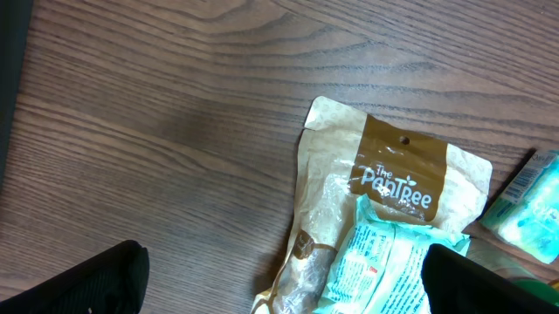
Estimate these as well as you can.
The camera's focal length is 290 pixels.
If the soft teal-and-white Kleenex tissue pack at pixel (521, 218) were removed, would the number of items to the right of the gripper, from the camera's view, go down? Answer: Yes
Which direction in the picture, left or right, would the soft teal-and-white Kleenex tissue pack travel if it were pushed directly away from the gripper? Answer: Right
